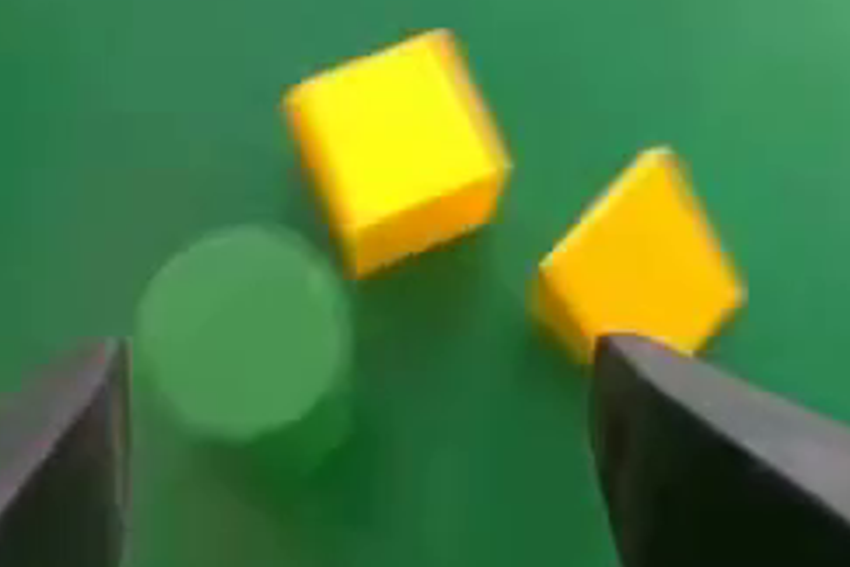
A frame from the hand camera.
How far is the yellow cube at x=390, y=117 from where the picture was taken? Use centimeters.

20.4 centimeters.

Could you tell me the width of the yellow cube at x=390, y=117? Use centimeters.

Close to 3.3 centimeters.

